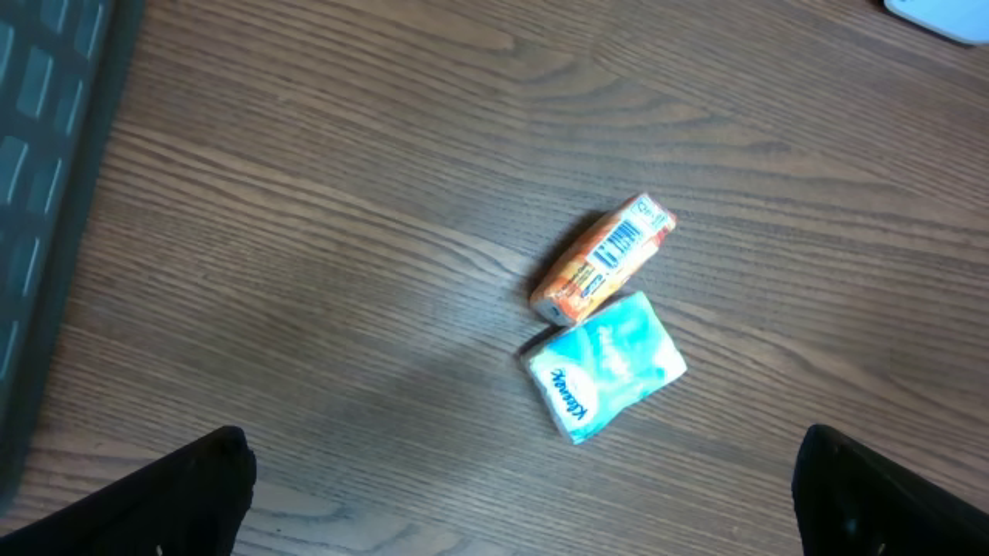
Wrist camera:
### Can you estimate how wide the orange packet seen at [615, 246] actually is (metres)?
0.031

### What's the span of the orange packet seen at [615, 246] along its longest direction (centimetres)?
8.0

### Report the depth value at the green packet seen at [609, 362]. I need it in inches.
10.4

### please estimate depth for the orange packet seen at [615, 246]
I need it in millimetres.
247

